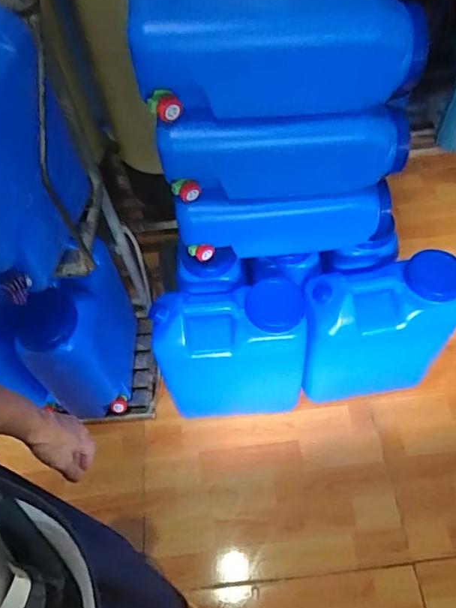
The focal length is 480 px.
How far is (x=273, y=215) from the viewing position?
98.9cm

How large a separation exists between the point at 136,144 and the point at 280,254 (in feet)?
1.96

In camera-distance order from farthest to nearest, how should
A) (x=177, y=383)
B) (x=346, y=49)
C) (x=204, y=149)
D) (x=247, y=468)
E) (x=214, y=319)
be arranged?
(x=247, y=468) → (x=177, y=383) → (x=214, y=319) → (x=204, y=149) → (x=346, y=49)

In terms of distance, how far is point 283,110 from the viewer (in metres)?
0.80

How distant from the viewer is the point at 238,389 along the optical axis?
3.877 feet

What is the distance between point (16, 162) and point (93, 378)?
58.6cm

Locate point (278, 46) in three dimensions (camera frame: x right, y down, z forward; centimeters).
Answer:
(7.3, -37.3, 69.1)

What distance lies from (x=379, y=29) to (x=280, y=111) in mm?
186

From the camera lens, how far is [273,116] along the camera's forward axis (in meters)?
0.80

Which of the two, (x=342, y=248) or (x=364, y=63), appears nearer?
(x=364, y=63)

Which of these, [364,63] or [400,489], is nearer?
[364,63]

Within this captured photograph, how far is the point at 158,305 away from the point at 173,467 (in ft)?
1.74

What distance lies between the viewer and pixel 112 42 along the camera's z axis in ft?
3.64

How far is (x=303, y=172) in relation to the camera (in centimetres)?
90.5

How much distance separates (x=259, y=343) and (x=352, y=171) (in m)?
0.39

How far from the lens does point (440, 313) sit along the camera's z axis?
1058 mm

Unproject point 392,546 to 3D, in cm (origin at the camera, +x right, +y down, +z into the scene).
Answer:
(39.3, 57.6, 116.6)

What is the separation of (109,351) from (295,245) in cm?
54.8

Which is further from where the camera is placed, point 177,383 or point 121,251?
point 121,251

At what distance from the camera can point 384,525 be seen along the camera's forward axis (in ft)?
3.90

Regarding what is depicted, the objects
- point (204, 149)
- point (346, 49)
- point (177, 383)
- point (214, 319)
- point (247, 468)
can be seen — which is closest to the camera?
point (346, 49)

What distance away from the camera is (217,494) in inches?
49.84

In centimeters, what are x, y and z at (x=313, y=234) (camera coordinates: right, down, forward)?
(18.5, -15.1, 104.5)
